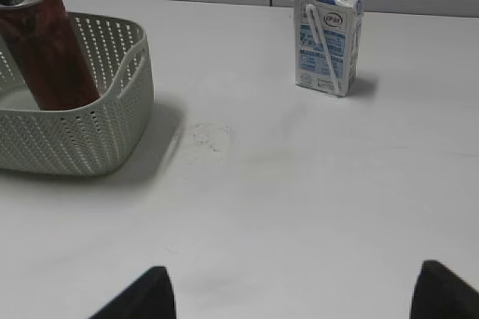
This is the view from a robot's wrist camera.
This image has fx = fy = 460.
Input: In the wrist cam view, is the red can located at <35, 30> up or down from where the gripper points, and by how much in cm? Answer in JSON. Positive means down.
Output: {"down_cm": -5.0}
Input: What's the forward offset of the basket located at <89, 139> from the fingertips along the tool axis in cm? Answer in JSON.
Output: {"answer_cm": 27.1}
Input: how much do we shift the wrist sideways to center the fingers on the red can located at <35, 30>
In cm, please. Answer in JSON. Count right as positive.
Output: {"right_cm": -19.5}
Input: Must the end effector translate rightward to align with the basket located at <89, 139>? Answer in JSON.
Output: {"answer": false}
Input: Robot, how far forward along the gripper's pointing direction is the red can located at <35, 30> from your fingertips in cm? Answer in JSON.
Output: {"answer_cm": 28.5}
